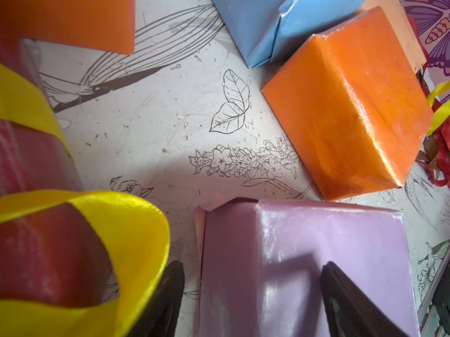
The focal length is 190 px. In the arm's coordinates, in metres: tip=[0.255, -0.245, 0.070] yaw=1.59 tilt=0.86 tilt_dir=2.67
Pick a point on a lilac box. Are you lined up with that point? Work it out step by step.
Lilac box: pixel (272, 241)
Where the gripper would land if lowered straight down: (253, 272)
Gap right in the image ≈ 0.001 m
Gap up in the image ≈ 0.015 m
Image right, in the arm's axes = (cos(yaw), sin(yaw)) = (cos(1.59), sin(1.59)) = (-0.019, 1.000)
Image up, in the arm's axes = (-sin(yaw), cos(yaw)) = (-1.000, -0.019)
Move = gap right × image right + gap up × image up = 0.001 × (-0.019, 1.000) + 0.015 × (-1.000, -0.019) = (-0.015, 0.001) m
Target = tip + move = (0.255, -0.245) + (-0.015, 0.001) = (0.240, -0.244) m
Distance to move = √((-0.015)² + 0.001²) = 0.015 m
Lined up (within 0.02 m)? 0.015 < 0.02, so yes
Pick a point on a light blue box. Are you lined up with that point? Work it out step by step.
Light blue box: pixel (269, 26)
Where the gripper would land if lowered straight down: (253, 272)
Gap right in the image ≈ 0.019 m
Gap up in the image ≈ 0.165 m
Image right, in the arm's axes = (cos(yaw), sin(yaw)) = (cos(1.59), sin(1.59)) = (-0.019, 1.000)
Image up, in the arm's axes = (-sin(yaw), cos(yaw)) = (-1.000, -0.019)
Move = gap right × image right + gap up × image up = 0.019 × (-0.019, 1.000) + 0.165 × (-1.000, -0.019) = (-0.165, 0.016) m
Target = tip + move = (0.255, -0.245) + (-0.165, 0.016) = (0.090, -0.229) m
Distance to move = √((-0.165)² + 0.016²) = 0.166 m
Lined up (within 0.02 m)? 0.166 ≥ 0.02, so no
